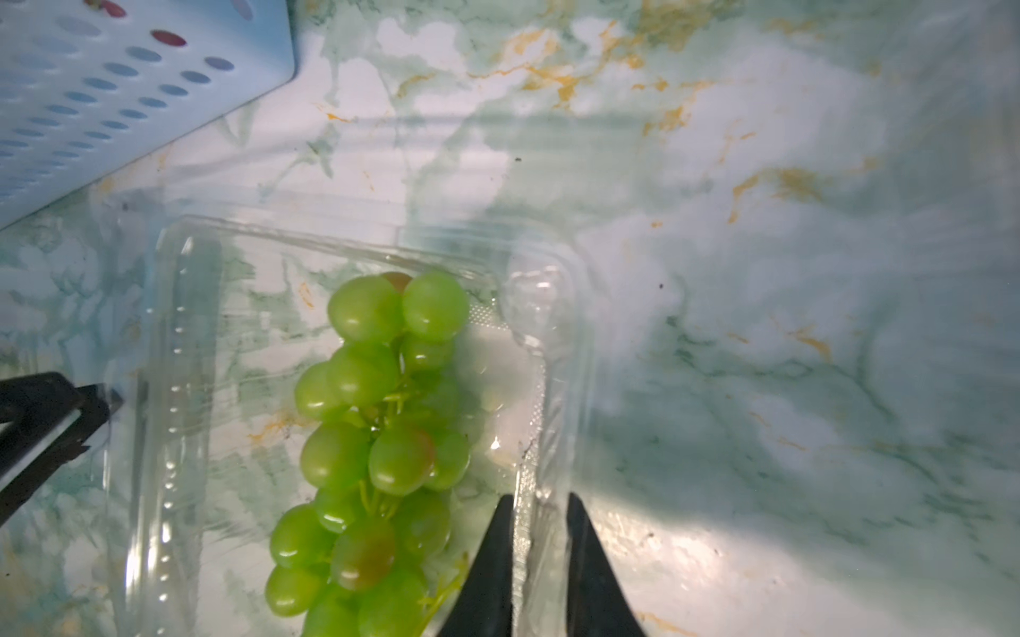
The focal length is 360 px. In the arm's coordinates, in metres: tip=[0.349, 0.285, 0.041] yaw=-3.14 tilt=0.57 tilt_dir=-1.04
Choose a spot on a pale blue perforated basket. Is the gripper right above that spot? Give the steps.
Pale blue perforated basket: at (118, 74)
Going straight down, the gripper lands at: (531, 514)
Error right in the image ≈ -0.169 m
Error up in the image ≈ 0.137 m
Image right, in the arm's axes = (cos(yaw), sin(yaw)) = (cos(-3.14), sin(-3.14)) = (-1.000, -0.002)
Image up, in the arm's axes = (-sin(yaw), cos(yaw)) = (0.002, -1.000)
Move = error right × image right + error up × image up = -0.169 × (-1.000, -0.002) + 0.137 × (0.002, -1.000) = (0.169, -0.137) m
Target = tip + move = (0.349, 0.285) + (0.169, -0.137) = (0.518, 0.148) m
Distance to move = √(0.169² + (-0.137)²) = 0.218 m
Lined up (within 0.02 m)? 0.218 ≥ 0.02, so no
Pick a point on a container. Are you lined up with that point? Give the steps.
Container: at (242, 284)
Going straight down, the gripper lands at: (531, 514)
Error right in the image ≈ -0.155 m
Error up in the image ≈ 0.063 m
Image right, in the arm's axes = (cos(yaw), sin(yaw)) = (cos(-3.14), sin(-3.14)) = (-1.000, -0.002)
Image up, in the arm's axes = (-sin(yaw), cos(yaw)) = (0.002, -1.000)
Move = error right × image right + error up × image up = -0.155 × (-1.000, -0.002) + 0.063 × (0.002, -1.000) = (0.155, -0.063) m
Target = tip + move = (0.349, 0.285) + (0.155, -0.063) = (0.504, 0.222) m
Distance to move = √(0.155² + (-0.063)²) = 0.167 m
Lined up (within 0.02 m)? 0.167 ≥ 0.02, so no
